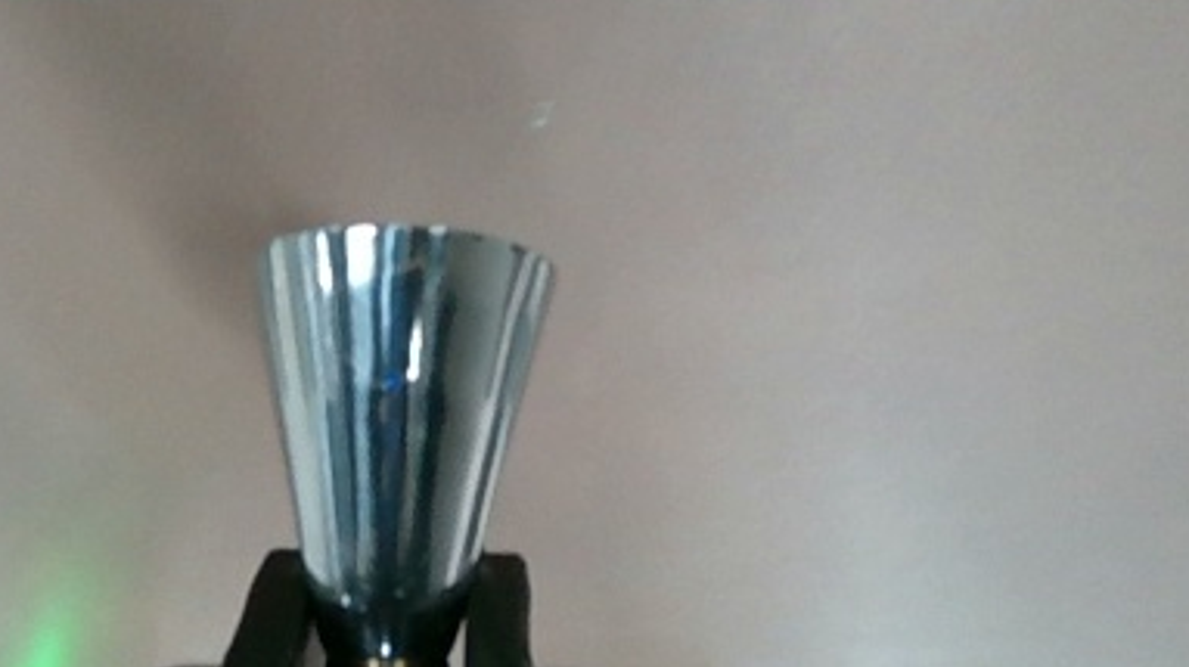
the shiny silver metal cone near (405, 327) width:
28 mm
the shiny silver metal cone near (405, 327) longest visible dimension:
46 mm
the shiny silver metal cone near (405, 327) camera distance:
144 mm
